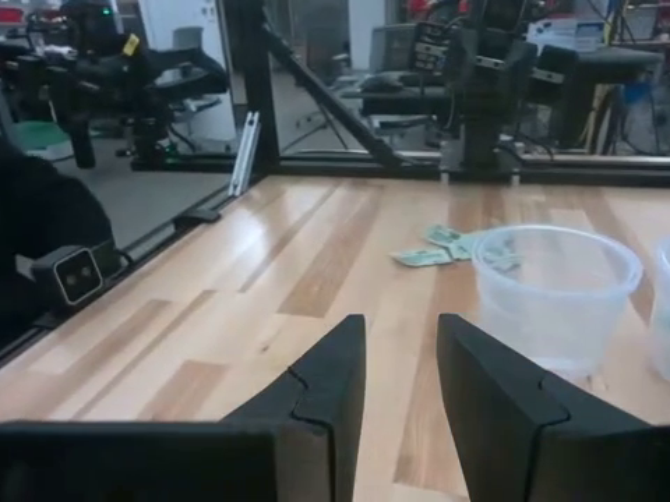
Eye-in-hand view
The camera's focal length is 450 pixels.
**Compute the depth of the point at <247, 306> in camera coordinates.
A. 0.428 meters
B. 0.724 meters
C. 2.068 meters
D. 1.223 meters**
A

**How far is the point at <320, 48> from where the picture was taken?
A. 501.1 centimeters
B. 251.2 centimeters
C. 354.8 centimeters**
C

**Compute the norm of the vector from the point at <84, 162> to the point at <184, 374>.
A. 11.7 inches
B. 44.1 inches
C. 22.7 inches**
C

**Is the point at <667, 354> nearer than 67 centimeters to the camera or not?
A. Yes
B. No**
A

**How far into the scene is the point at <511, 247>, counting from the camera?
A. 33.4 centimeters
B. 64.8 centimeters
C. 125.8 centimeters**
A

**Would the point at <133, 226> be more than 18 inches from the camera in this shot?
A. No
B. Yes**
B

